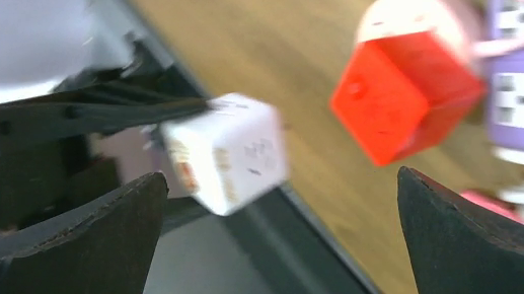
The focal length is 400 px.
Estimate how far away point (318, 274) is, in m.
0.449
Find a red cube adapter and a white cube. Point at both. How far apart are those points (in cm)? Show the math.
Red cube adapter: at (404, 92), depth ≈ 22.4 cm
White cube: at (226, 151), depth ≈ 23.1 cm
Difference across the image ≈ 10.6 cm
Depth difference = 23.1 - 22.4 = 0.7 cm
Total distance = sqrt(difference across the image^2 + depth difference^2) = sqrt(10.6^2 + 0.7^2) = 10.6 cm
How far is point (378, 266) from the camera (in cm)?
39.1
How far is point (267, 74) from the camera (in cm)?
45.1
